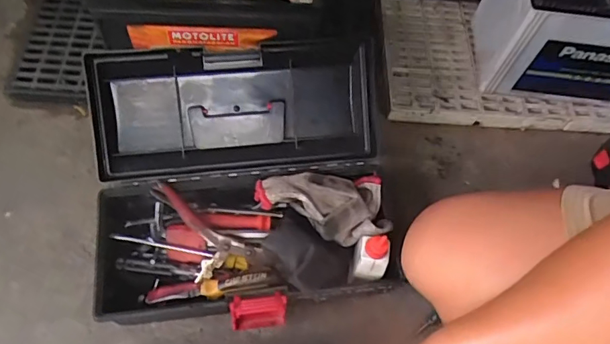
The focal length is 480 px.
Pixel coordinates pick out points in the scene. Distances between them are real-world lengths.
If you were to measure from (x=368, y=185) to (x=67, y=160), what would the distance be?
45.9cm

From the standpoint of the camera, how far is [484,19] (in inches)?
31.53

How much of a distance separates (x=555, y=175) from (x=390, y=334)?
0.397m

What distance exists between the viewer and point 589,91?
0.785 m

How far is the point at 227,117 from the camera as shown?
678 millimetres

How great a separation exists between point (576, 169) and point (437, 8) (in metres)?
0.365

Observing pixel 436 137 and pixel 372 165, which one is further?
pixel 436 137

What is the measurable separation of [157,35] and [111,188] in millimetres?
216

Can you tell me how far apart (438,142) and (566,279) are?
18.50 inches

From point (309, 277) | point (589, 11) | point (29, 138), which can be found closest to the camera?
point (309, 277)

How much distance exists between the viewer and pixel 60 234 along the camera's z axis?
0.680m

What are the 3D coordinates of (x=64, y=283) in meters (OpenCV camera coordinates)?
(-0.329, 0.153, 0.651)

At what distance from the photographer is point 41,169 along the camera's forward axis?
2.372ft

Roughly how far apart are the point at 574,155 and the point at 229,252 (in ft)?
1.953

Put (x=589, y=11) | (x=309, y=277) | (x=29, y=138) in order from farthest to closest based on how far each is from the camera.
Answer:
(x=29, y=138), (x=589, y=11), (x=309, y=277)

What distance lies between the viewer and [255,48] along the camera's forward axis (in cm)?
66.2

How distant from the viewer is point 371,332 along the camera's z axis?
26.27 inches

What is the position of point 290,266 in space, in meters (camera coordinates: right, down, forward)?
(-0.017, 0.110, 0.563)

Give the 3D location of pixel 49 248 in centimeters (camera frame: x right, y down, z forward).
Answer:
(-36.0, 10.8, 67.0)

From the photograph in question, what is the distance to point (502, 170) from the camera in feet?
2.624

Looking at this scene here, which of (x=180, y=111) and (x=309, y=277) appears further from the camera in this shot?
(x=180, y=111)

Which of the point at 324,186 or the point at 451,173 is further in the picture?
the point at 451,173

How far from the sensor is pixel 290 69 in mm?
671
